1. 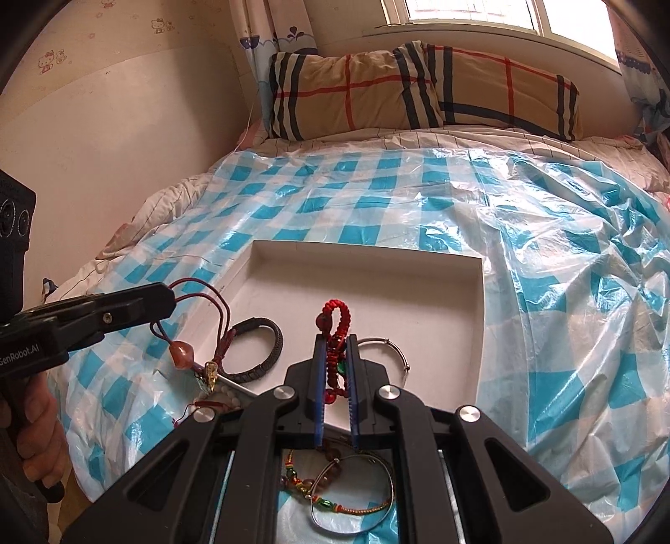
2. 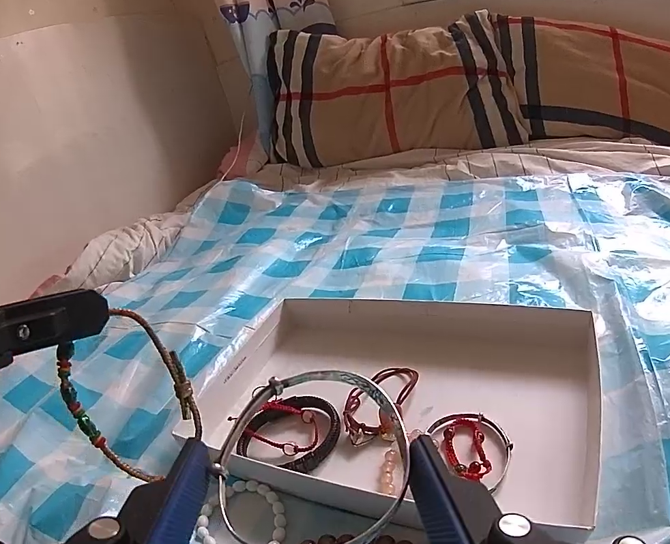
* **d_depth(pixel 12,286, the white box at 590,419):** 471 millimeters
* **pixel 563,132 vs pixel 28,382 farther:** pixel 563,132
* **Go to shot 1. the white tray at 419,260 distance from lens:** 257 millimeters
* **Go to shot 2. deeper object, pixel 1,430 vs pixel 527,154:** pixel 527,154
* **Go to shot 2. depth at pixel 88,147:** 888 millimeters
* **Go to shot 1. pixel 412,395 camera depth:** 76 millimeters
